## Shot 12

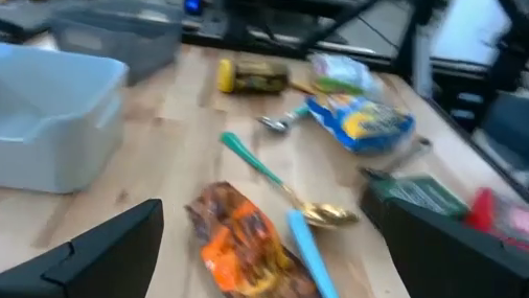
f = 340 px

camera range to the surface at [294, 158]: 406 mm
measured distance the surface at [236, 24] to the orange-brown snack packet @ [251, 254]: 567 mm
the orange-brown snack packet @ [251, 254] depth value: 249 mm
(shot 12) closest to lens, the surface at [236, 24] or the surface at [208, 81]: The surface at [208, 81]
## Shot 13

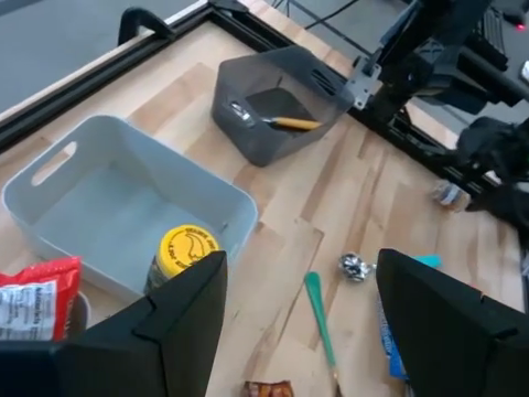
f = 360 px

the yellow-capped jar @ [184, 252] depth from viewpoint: 284 mm
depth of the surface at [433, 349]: 75 mm
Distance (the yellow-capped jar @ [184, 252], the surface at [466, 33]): 541 mm
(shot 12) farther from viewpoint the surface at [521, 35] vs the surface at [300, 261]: The surface at [521, 35]
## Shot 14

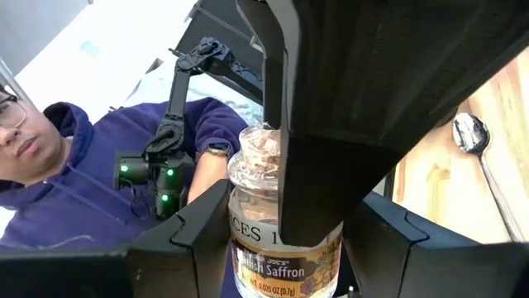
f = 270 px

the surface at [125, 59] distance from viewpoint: 2283 mm
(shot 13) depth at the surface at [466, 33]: 539 mm
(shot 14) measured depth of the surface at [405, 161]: 471 mm
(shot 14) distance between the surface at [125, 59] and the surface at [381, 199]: 2623 mm
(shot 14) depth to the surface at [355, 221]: 84 mm
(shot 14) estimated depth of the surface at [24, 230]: 402 mm
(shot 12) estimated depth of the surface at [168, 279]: 241 mm
